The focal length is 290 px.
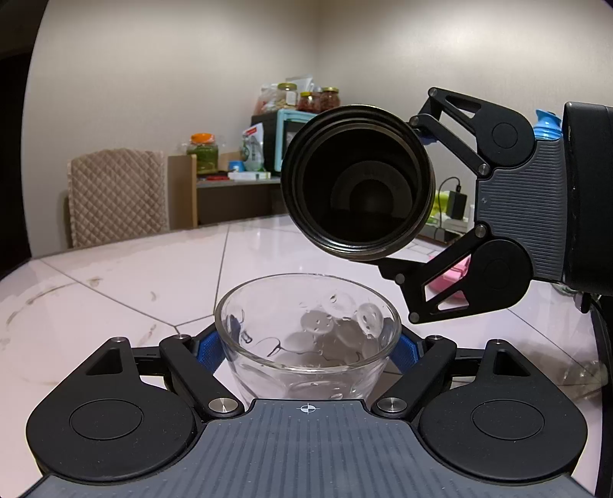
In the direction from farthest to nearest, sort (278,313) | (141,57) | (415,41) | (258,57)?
(258,57)
(415,41)
(141,57)
(278,313)

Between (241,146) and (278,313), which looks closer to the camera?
(278,313)

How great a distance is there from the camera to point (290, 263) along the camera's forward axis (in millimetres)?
426

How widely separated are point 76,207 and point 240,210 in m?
0.81

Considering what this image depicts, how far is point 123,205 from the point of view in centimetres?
95.6

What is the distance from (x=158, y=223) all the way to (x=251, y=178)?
1.441ft

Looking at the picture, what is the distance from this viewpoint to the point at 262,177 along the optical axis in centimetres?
113.6

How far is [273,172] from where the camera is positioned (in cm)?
125.6

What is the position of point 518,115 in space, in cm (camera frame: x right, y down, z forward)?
(12.5, -7.9, 12.1)

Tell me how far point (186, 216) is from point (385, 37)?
128.4 centimetres

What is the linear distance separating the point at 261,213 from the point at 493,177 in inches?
55.82

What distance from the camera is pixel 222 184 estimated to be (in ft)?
3.27

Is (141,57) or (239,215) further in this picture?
(239,215)

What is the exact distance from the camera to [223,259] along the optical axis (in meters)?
0.42

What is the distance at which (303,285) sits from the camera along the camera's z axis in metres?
0.15

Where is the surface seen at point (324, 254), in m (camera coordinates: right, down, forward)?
(0.031, 0.007, 0.476)

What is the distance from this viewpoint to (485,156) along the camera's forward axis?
0.451 ft

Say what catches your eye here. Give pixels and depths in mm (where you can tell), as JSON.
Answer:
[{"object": "chair", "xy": [118, 195], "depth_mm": 933}, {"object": "white marble-look table", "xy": [114, 276], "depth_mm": 332}, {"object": "wooden shelf", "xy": [229, 191]}]
